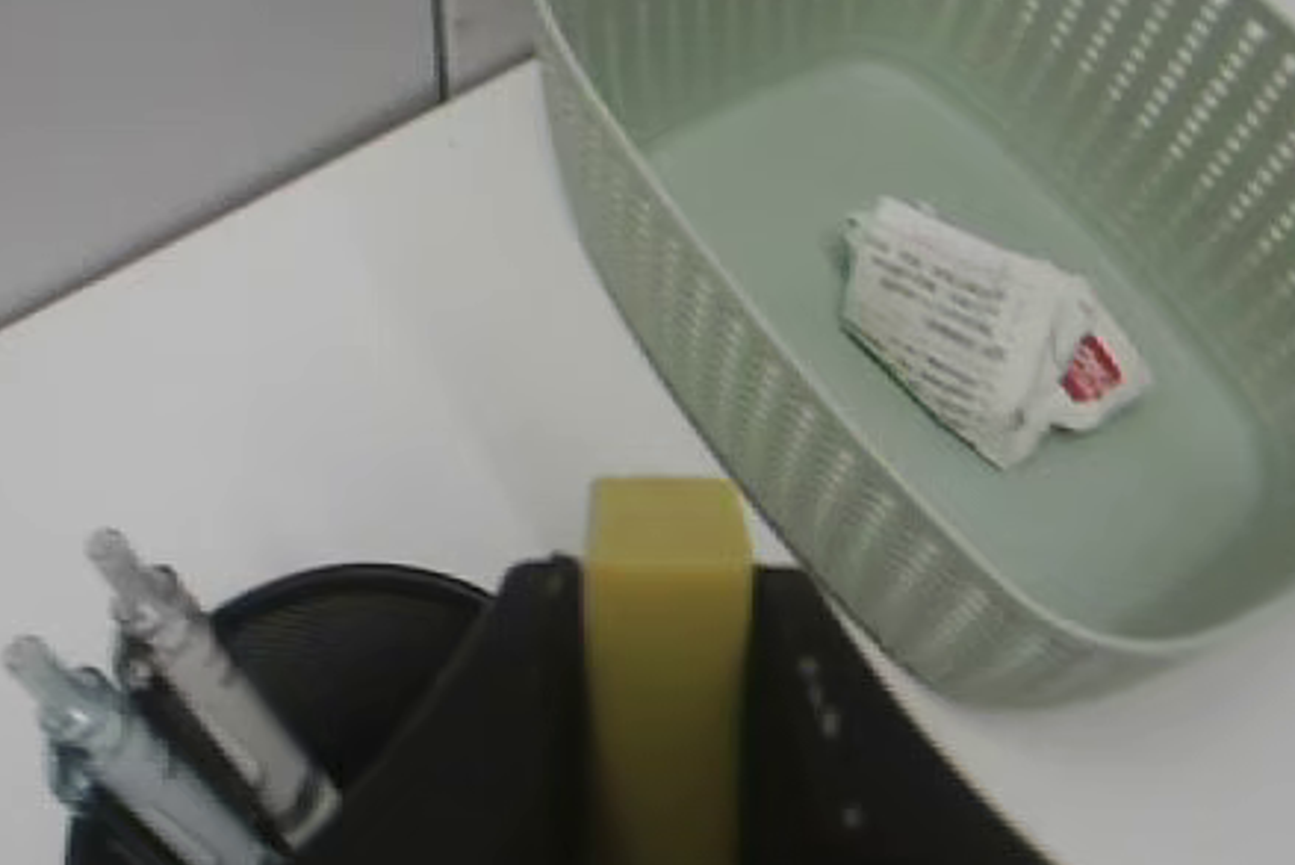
<question>What does the waste paper near (986, 329) measure across? I need it in centimetres. Return JSON.</question>
<answer>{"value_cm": 4.6}</answer>
<question>Which is farther from the spot the photo was taken from, the yellow eraser near (662, 724) or the waste paper near (986, 329)? Return JSON.</question>
<answer>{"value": "waste paper"}</answer>
<question>Estimate the physical length of the waste paper near (986, 329) from the picture. I need it in centimetres. Return JSON.</question>
<answer>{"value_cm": 7.9}</answer>
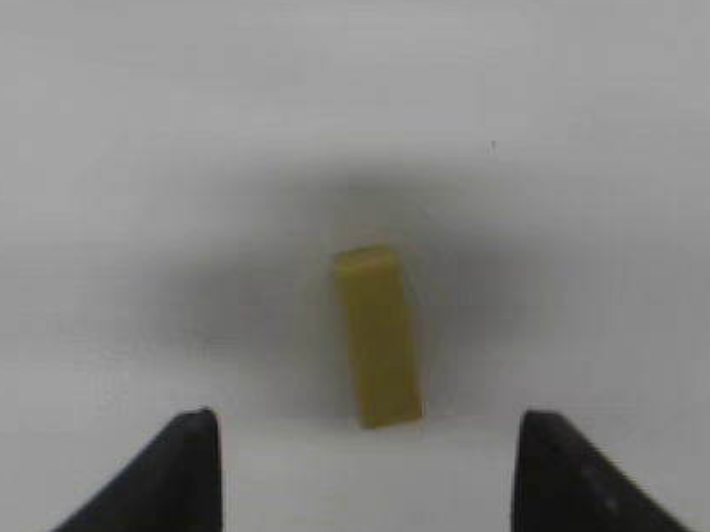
<question>What does the eraser near (378, 335) measure across? I need it in centimetres. Return JSON.</question>
<answer>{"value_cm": 1.4}</answer>
<question>Estimate the physical length of the eraser near (378, 335) from the picture. I need it in centimetres. Return JSON.</question>
<answer>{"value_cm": 3.5}</answer>
